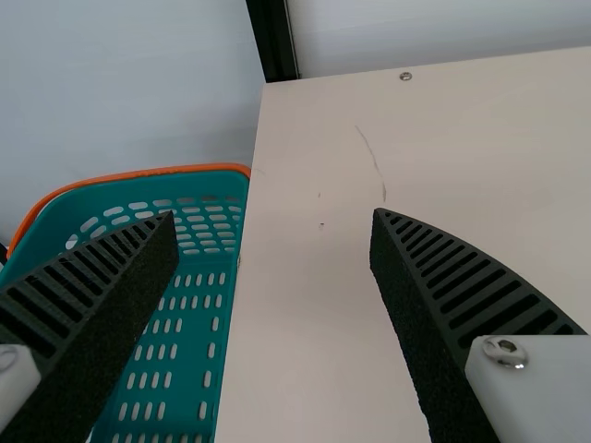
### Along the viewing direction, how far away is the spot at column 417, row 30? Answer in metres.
0.440 metres

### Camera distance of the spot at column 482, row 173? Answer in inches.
12.6 inches

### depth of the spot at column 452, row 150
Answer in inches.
13.4 inches

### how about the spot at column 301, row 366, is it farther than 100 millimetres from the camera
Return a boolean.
True

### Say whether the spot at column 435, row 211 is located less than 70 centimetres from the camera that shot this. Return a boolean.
True

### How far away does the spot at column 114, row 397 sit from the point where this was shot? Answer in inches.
19.1 inches

